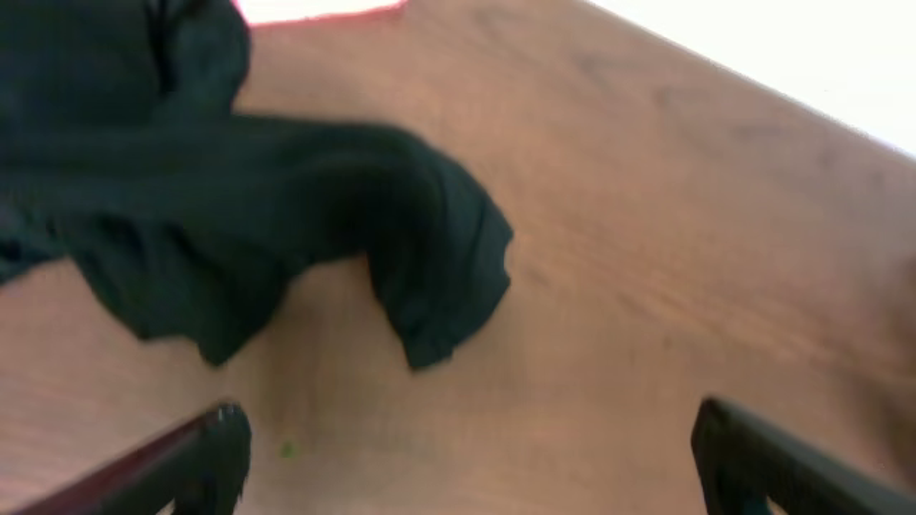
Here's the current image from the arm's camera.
### Relative to the gripper's current aim, how far over and up or down is the black cloth @ (195, 199)? Give it in m. Just the number. Positive means right and down.
-0.123, -0.002

